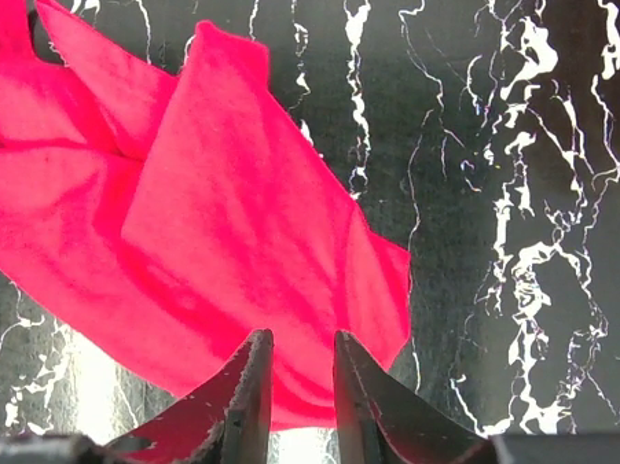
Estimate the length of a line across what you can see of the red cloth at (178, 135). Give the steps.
Physical size ≈ 21.4 cm
Opposite edges: (30, 295), (262, 45)
Apparent size = sqrt((262 - 30)^2 + (295 - 45)^2) = 341 px
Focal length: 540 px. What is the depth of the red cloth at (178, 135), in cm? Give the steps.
Distance = focal length * physical size / apparent size = 540 * 21.4 / 341 = 33.9 cm
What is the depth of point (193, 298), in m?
0.320
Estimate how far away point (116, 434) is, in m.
0.353
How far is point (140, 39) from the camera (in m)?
0.352
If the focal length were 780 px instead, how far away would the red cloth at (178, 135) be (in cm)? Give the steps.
Distance = focal length * physical size / apparent size = 780 * 21.4 / 341 = 49.0 cm
